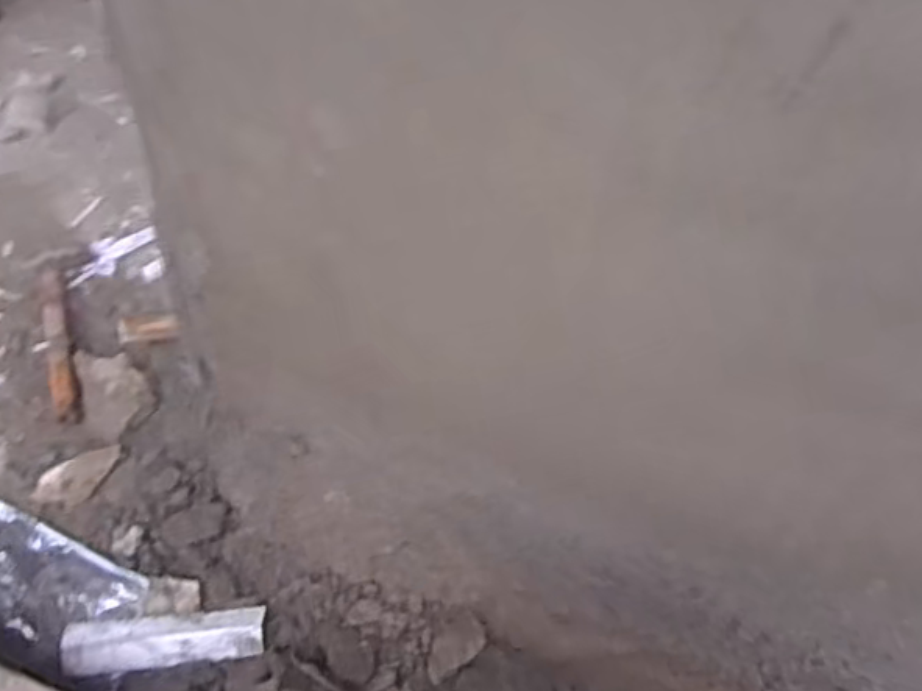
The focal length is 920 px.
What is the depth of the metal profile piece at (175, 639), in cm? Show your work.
Edges: (60, 653), (264, 635)
Actual span ~ 22.6 cm
Span in pixels = sqrt((264 - 60)**2 + (653 - 635)**2) = 205 px
Depth = focal length * actual span / span in pixels = 920 * 22.6 / 205 = 101.4 cm
